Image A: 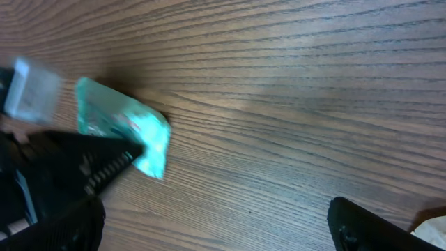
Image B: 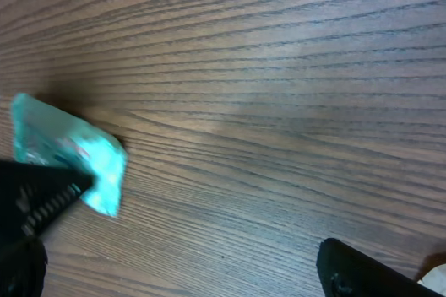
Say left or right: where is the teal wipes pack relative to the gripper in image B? left
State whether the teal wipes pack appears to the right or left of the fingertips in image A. left
